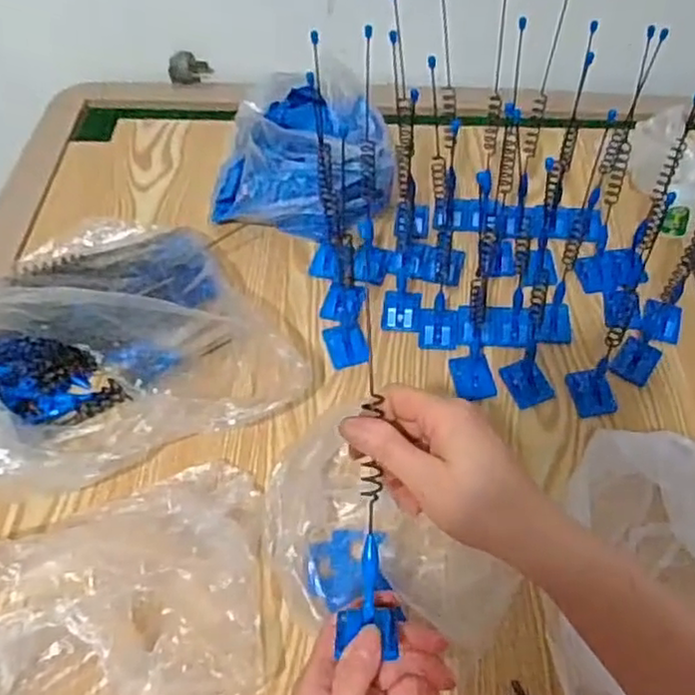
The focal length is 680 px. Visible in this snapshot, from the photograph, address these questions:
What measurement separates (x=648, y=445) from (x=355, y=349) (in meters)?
0.262

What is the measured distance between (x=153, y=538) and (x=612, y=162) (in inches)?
18.65

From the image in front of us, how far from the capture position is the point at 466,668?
441mm

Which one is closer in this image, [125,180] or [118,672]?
[118,672]

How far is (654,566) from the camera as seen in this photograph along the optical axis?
466 millimetres

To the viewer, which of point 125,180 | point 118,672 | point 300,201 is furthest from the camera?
point 125,180

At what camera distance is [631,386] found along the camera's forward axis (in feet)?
1.846

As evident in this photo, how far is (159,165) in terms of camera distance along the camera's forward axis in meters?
0.786

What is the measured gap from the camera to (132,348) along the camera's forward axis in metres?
0.585

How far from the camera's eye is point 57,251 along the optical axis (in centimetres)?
68.7

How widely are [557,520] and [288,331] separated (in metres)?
0.362

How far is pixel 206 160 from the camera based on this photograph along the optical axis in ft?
2.561

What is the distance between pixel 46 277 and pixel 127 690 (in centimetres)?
37.7

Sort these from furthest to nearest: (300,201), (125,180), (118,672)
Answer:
(125,180)
(300,201)
(118,672)

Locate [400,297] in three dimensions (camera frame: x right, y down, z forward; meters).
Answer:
(0.053, -0.043, 0.629)

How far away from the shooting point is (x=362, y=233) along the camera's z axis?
661 mm

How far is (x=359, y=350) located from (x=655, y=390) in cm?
26.4

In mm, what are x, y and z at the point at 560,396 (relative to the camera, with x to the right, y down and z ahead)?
(187, 44, 563)

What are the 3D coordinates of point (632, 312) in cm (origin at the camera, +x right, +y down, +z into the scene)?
(26.8, -3.2, 60.2)

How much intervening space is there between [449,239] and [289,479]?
29.8 cm

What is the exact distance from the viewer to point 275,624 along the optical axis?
1.560ft

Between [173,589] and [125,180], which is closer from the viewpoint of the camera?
[173,589]

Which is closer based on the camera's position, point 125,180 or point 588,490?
point 588,490
